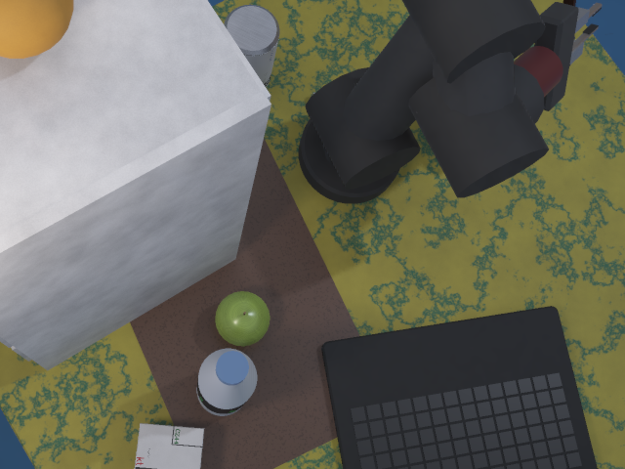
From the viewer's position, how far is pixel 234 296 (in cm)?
98.5

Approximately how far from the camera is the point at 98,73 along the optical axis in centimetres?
59.4

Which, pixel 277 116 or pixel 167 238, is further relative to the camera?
pixel 277 116

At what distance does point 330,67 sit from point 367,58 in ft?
0.175

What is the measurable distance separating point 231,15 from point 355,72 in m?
0.161

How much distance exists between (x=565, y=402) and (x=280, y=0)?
63.3cm

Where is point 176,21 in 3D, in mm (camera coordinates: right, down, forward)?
(-98, -152, 612)

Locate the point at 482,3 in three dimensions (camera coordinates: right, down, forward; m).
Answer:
(0.147, -0.200, 0.745)

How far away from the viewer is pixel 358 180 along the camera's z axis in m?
1.007

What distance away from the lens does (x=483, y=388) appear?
40.76 inches

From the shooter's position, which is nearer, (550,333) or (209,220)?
(209,220)

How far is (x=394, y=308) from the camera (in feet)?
3.479

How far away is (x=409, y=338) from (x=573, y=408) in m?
0.216

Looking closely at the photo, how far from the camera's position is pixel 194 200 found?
27.96 inches

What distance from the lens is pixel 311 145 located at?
1.064 metres

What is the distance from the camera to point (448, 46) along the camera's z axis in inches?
30.06

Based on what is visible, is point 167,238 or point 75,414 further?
point 75,414
